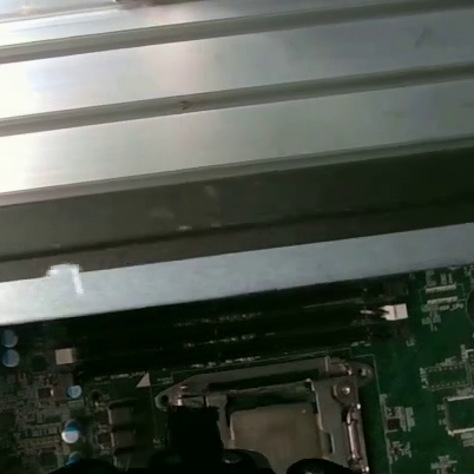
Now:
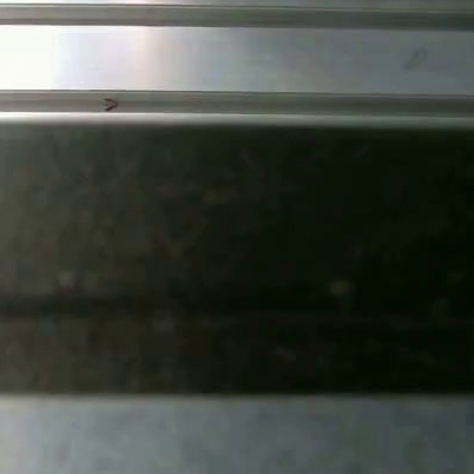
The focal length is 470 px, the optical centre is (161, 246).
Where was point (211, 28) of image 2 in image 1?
[260, 34]
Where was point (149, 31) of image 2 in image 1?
[210, 42]
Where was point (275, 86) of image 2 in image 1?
[317, 74]
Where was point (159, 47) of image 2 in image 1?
[220, 55]
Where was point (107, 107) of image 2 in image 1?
[184, 108]
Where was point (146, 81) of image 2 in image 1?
[214, 84]
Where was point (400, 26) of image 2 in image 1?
[410, 12]
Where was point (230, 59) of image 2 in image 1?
[278, 57]
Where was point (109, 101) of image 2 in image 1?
[184, 103]
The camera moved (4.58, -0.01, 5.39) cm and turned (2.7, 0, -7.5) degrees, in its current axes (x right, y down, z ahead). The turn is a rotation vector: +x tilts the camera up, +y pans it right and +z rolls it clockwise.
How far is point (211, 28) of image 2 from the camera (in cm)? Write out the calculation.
Match in image 1: (260, 34)
Lens distortion: small
With the camera's turn undone = (260, 34) rotated by (-2.7, 0, 7.5) degrees = (283, 74)
Disparity in x = 283 - 211 = 72 px
Pixels from centre = 283 - 161 = 122 px
Depth = (focal length * move right - pixels from centre * move ahead) / disparity = (470 * 4.58 - 122 * 5.39) / 72 = (2152.6 - 657.58) / 72 = 1495.02 / 72 = 20.8 cm
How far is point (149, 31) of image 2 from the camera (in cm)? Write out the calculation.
Match in image 1: (210, 42)
Lens distortion: small
With the camera's turn undone = (210, 42) rotated by (-2.7, 0, 7.5) degrees = (233, 76)
Disparity in x = 233 - 149 = 84 px
Pixels from centre = 233 - 161 = 72 px
Depth = (focal length * move right - pixels from centre * move ahead) / disparity = (470 * 4.58 - 72 * 5.39) / 84 = (2152.6 - 388.08) / 84 = 1764.52 / 84 = 21.0 cm
